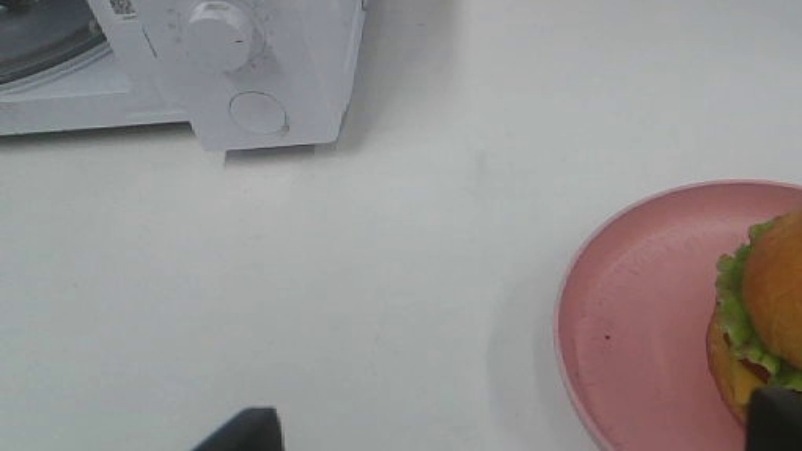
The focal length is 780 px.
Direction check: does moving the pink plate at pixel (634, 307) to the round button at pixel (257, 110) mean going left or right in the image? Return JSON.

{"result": "left"}

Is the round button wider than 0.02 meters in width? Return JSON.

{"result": true}

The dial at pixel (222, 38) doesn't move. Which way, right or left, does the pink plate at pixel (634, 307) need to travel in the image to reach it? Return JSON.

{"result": "left"}

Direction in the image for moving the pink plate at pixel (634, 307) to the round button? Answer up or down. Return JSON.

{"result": "up"}

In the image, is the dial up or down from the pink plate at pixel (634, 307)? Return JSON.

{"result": "up"}

